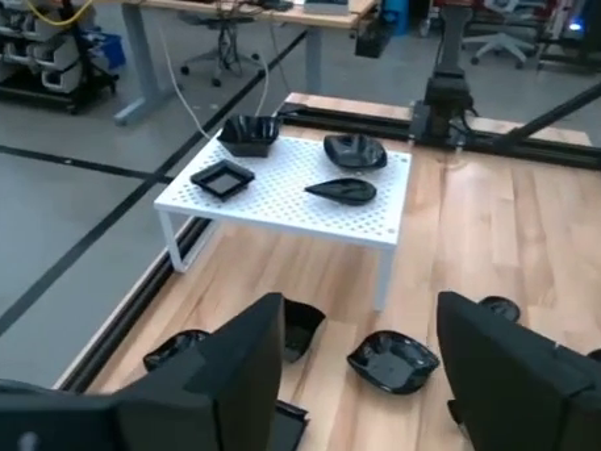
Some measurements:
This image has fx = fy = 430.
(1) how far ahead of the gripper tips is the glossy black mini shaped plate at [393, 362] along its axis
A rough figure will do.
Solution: 33 centimeters
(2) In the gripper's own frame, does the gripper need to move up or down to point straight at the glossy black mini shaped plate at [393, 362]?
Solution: down
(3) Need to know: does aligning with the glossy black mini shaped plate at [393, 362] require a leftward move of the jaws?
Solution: no
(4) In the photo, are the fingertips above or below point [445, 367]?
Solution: above
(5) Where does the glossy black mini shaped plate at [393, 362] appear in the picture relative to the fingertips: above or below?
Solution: below
